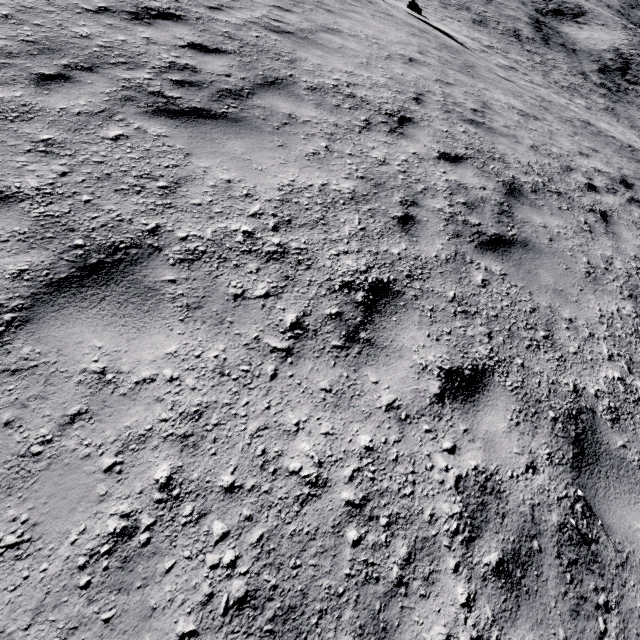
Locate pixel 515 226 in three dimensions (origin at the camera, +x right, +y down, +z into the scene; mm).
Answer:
(2795, -1337, 4574)

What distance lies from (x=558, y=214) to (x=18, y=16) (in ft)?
26.2

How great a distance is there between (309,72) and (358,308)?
488 centimetres

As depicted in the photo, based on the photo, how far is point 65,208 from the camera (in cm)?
255

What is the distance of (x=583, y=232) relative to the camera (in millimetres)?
5215

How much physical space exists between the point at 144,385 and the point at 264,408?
2.46 feet

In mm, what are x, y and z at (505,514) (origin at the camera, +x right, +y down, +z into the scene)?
(1261, 1322, 2176)

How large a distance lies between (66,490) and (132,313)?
1088 millimetres

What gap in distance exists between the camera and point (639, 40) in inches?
2729

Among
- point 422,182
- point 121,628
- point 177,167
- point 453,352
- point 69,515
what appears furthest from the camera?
point 422,182

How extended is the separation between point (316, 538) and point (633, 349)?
4301mm

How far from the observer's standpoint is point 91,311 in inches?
84.4

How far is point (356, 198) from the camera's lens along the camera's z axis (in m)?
3.74

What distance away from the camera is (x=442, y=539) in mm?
1971

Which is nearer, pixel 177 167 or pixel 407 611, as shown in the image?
pixel 407 611

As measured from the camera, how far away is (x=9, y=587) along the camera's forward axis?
1.37 m

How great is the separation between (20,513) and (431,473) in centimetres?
228

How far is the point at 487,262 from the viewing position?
12.6 ft

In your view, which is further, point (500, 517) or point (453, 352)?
point (453, 352)

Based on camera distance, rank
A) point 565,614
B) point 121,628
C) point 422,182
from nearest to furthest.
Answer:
point 121,628, point 565,614, point 422,182

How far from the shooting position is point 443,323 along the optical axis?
3021 millimetres

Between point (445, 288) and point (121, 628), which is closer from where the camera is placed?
point (121, 628)

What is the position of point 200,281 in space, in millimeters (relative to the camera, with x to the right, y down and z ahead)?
(-939, -302, 2514)
